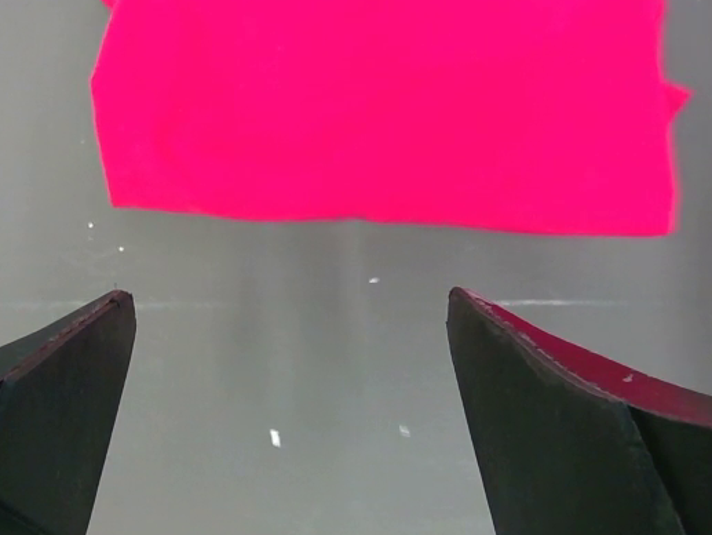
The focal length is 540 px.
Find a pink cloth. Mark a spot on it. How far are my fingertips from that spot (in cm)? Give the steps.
Where the fingertips would meet: pixel (288, 303), depth ≈ 14.9 cm
Pink cloth: pixel (402, 61), depth ≈ 24.4 cm
Forward = object depth − fingertip depth = 24.4 − 14.9 = 9.5 cm
Right of the fingertips ≈ 5.2 cm
Down from the fingertips ≈ -9.7 cm
Distance = √(forward² + right² + down²) = √(9.5² + 5.2² + (-9.7)²) = 14.5 cm
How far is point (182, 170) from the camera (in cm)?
25.0
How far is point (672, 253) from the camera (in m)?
0.243
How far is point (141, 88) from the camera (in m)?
0.252
